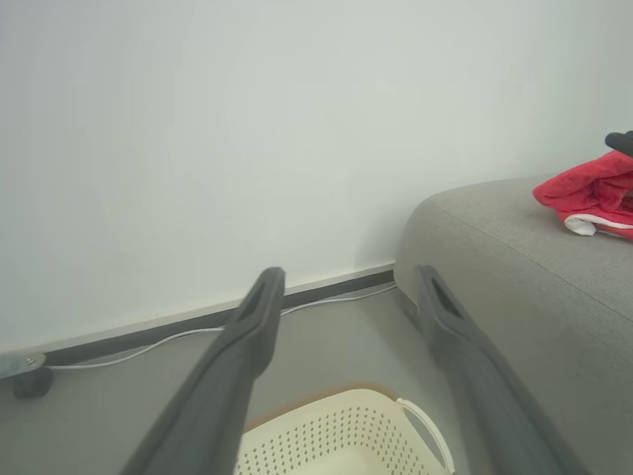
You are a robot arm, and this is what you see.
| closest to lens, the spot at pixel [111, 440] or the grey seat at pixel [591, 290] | The grey seat at pixel [591, 290] |
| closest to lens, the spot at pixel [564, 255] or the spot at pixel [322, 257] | The spot at pixel [564, 255] |
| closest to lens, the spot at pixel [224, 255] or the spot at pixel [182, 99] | The spot at pixel [182, 99] |
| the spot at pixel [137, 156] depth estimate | 59.5 centimeters |
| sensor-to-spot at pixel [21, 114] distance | 51.2 centimeters |
